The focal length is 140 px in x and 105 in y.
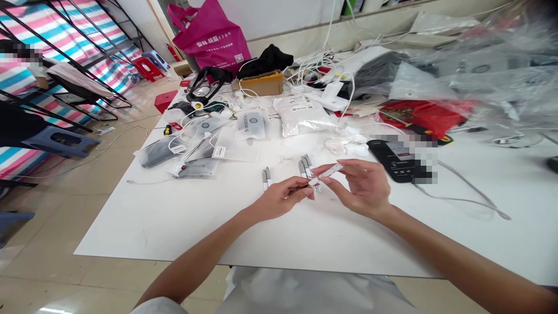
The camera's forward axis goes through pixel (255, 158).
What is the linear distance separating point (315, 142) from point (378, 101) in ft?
0.902

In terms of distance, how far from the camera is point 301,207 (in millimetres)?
309

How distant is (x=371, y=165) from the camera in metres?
0.192

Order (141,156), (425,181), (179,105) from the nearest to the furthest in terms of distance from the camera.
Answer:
(425,181)
(141,156)
(179,105)

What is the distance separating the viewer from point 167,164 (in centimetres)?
49.0

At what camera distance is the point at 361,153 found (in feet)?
1.277

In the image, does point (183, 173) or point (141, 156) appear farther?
point (141, 156)

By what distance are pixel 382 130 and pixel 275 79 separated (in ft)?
1.487

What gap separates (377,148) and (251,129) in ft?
1.260

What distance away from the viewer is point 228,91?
70.1 cm

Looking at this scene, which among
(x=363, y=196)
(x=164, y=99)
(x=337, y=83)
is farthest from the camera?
(x=164, y=99)

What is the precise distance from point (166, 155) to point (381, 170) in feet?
1.934

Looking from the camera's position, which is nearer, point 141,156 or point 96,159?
point 141,156

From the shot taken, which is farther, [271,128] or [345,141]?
[271,128]

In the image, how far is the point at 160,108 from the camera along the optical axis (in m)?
1.383

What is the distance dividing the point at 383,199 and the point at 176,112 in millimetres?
726

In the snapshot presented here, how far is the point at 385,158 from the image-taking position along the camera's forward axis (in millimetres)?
369

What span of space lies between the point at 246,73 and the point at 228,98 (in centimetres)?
17.0

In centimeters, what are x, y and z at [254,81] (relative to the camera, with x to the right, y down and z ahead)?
(-0.3, -42.2, 56.1)

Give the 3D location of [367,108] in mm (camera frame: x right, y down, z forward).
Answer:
(368, -219, 451)

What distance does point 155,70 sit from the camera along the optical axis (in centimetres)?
297.6

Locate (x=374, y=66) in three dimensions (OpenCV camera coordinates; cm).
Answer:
(39.2, -40.4, 44.9)

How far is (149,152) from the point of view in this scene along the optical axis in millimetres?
496
